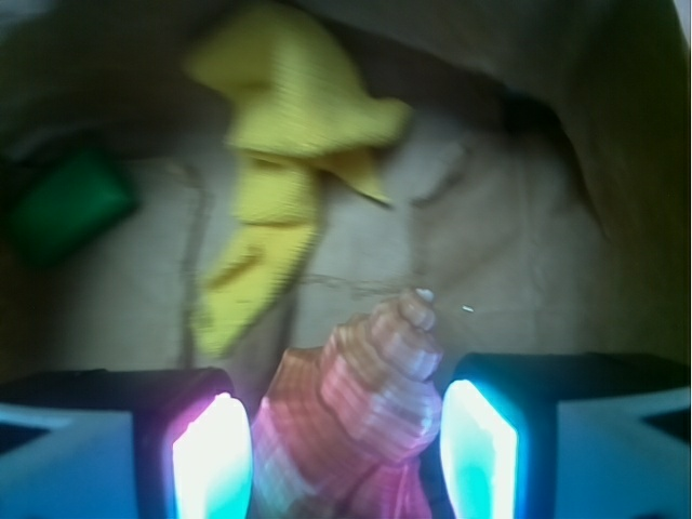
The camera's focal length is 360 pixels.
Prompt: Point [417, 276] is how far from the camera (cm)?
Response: It's roughly 15.4 cm from the lens.

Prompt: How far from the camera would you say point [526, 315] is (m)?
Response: Around 0.149 m.

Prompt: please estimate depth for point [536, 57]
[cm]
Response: Roughly 9.3 cm.

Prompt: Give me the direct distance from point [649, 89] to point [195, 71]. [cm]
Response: approx 14.7 cm

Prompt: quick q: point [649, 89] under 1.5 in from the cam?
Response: No

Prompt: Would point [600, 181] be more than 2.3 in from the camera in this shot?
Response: Yes

